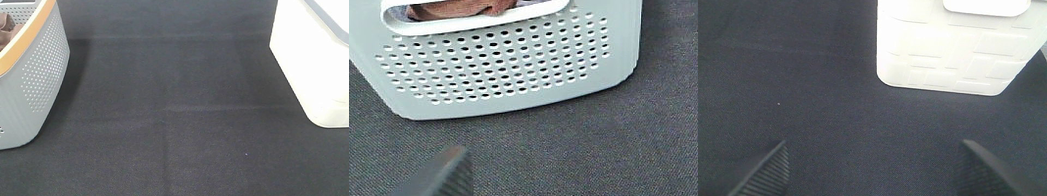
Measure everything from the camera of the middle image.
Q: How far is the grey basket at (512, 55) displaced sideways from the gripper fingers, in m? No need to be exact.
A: 0.05 m left
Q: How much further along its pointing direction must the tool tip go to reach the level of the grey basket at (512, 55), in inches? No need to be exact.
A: 9 in
